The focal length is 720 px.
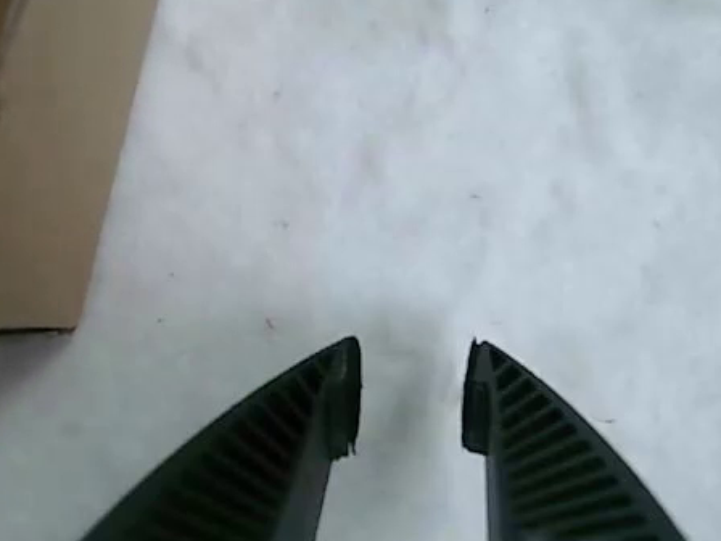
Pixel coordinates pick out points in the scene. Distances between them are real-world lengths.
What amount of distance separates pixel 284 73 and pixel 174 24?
0.104 ft

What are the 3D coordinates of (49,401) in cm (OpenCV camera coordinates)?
(-7.6, 3.2, 18.3)

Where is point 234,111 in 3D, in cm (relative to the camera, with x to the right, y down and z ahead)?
(-3.3, -4.1, 19.4)

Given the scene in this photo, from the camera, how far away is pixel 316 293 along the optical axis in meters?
0.187

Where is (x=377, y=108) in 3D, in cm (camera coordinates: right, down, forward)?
(0.5, -4.3, 19.3)

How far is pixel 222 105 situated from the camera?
0.194 meters

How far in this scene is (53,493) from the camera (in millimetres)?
180

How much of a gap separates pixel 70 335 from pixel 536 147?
128 mm

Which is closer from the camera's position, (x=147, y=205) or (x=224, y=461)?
(x=224, y=461)

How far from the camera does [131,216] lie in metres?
0.190

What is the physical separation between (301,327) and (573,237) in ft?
0.245

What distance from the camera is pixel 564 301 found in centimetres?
18.6

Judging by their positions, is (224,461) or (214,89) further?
(214,89)

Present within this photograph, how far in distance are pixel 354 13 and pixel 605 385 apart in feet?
0.389

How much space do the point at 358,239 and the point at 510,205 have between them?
41 mm

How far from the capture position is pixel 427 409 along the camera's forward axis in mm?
183

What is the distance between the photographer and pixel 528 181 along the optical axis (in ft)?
0.624

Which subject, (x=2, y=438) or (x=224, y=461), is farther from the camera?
(x=2, y=438)

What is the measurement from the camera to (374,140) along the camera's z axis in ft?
0.631

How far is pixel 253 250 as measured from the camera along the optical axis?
189 mm
